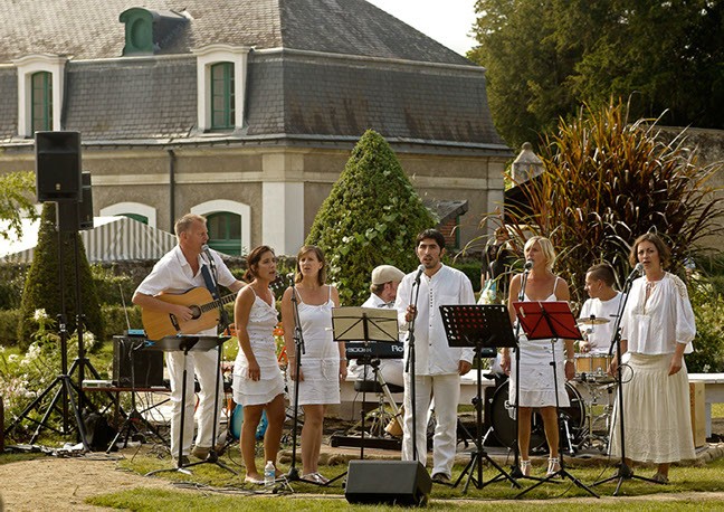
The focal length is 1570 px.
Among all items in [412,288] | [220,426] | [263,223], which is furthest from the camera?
[263,223]

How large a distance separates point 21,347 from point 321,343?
1310cm

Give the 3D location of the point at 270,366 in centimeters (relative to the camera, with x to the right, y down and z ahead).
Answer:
(-66, 79, 1134)

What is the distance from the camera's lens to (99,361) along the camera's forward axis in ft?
70.7

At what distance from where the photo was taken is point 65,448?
43.9ft

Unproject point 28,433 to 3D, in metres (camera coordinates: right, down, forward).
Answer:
(-3.08, 1.63, 14.49)

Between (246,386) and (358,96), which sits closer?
(246,386)

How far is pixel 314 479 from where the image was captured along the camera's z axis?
1123 cm

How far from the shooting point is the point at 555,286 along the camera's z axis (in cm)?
1152

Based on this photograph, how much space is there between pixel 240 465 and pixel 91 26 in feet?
80.1

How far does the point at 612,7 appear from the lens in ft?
134

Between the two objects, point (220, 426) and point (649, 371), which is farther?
point (220, 426)

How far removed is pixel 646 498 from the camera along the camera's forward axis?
35.1 feet

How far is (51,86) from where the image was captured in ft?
112

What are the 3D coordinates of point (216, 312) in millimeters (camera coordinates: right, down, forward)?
(-1152, 446, 12414)

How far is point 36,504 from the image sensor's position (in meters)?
10.5

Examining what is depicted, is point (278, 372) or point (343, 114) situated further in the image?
point (343, 114)

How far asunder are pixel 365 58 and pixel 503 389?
20938 mm

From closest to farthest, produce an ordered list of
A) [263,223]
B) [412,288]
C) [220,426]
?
[412,288] < [220,426] < [263,223]

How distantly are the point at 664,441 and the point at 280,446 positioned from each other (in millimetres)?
3617

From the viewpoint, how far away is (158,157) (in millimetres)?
33312

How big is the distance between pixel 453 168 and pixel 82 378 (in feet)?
69.6

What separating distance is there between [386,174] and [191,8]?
740 inches
